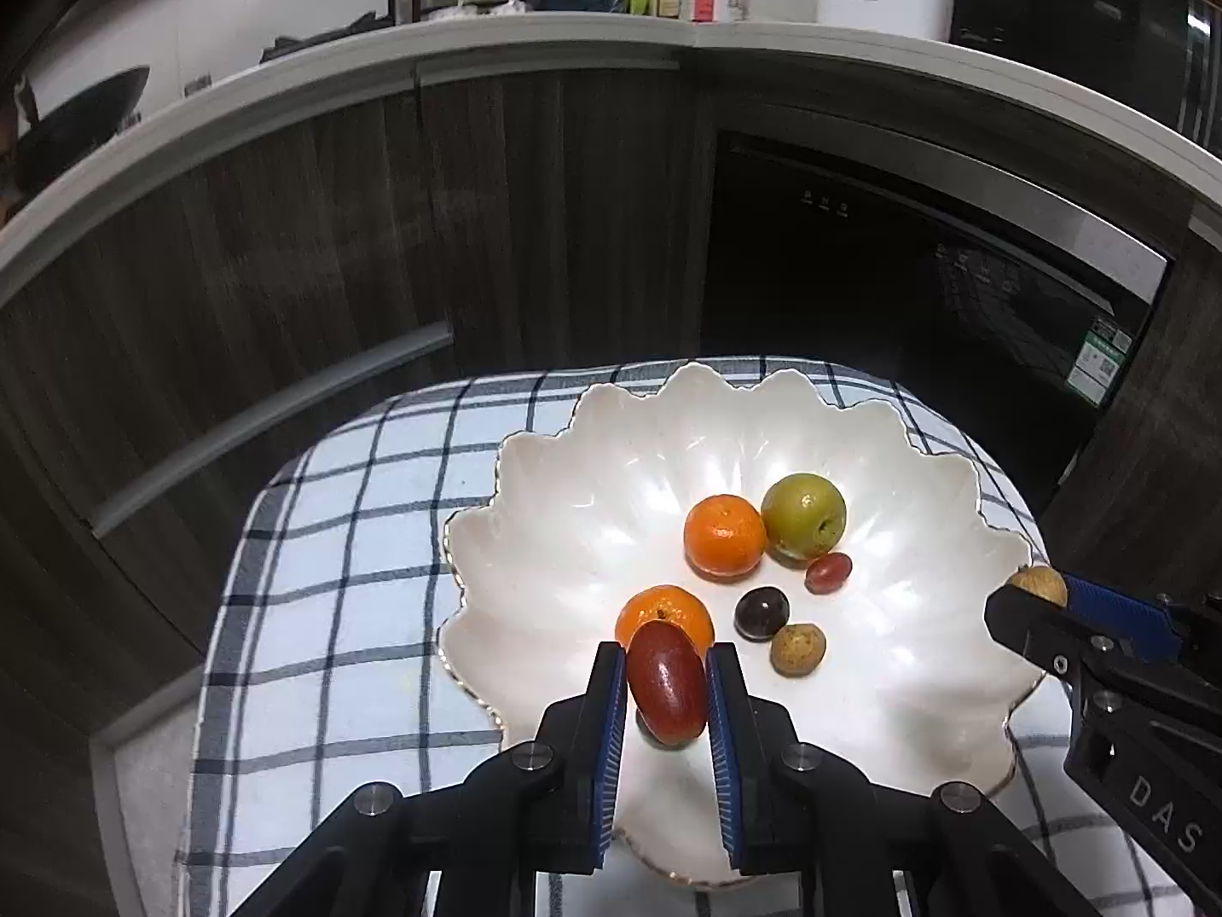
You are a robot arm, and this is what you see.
<question>If the robot was trying to centre the green fruit @ [801, 508], did its aim overshoot to the left?</question>
<answer>Yes</answer>
<question>If the bowl @ [915, 693] were knocked straight sideways toward the farther of the photo's left and right edges, which edge would it head for, right or left?</question>
<answer>Left</answer>
